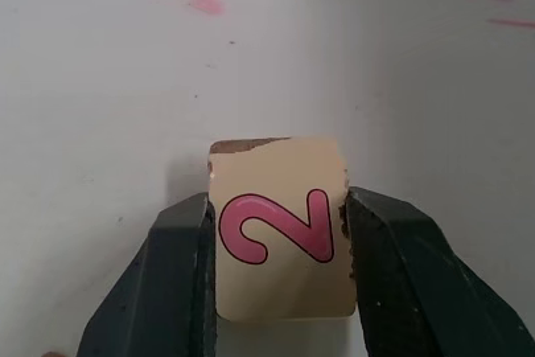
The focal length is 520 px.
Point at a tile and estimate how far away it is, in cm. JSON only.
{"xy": [279, 192], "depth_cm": 9.9}
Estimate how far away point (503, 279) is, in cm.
10.7
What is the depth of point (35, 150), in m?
0.114
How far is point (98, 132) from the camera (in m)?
0.117
